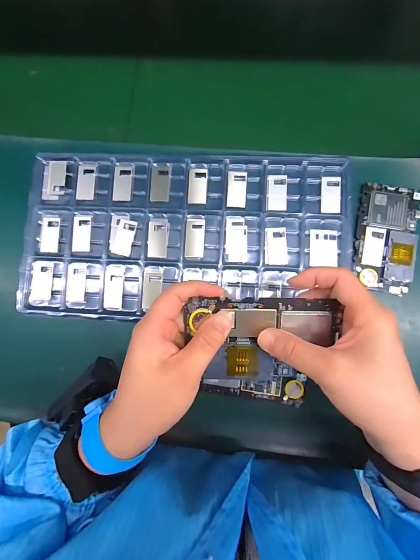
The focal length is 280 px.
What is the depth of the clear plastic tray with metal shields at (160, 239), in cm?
33.3
